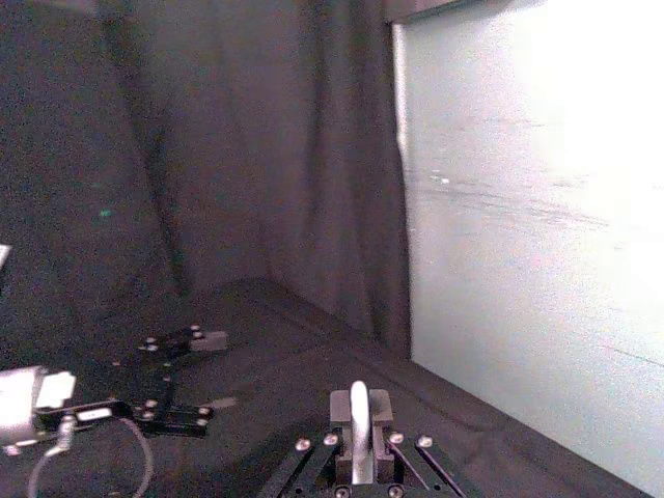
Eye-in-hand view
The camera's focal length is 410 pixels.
The camera's distance to the surface at (265, 162) comes out to 0.81 m.
Looking through the camera, the surface at (233, 323) is about 0.69 m away.
From the look of it, the surface at (369, 233) is 0.89 m from the camera.
The surface at (132, 436) lies at a distance from the surface at (233, 323) of about 0.26 m.
The surface at (315, 168) lies at a distance from the surface at (224, 176) of about 0.18 m.
